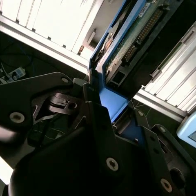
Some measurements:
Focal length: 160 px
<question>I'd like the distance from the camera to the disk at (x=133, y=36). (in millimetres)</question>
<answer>122</answer>
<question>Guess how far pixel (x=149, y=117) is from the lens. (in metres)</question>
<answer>1.570</answer>
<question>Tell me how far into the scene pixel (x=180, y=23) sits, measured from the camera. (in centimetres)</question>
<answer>10.3</answer>
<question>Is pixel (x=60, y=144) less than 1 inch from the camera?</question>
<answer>No</answer>
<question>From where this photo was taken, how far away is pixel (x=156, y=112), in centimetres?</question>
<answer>154.3</answer>
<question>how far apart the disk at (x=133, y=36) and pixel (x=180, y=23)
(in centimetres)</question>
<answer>3.2</answer>
